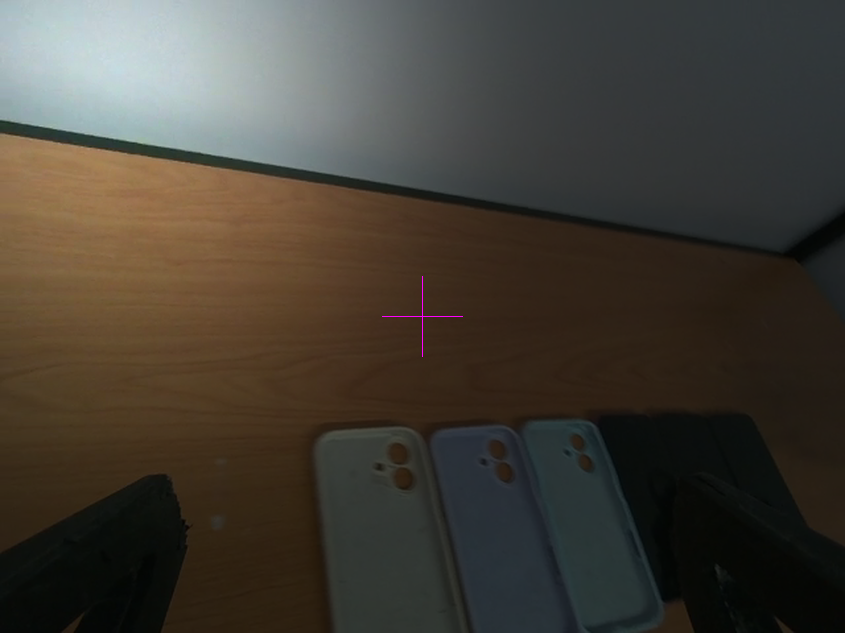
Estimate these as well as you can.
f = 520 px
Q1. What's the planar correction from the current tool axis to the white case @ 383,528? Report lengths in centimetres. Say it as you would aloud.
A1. Two centimetres to the left; eighteen centimetres down

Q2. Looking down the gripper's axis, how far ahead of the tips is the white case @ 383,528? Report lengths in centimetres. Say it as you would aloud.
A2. Sixteen centimetres

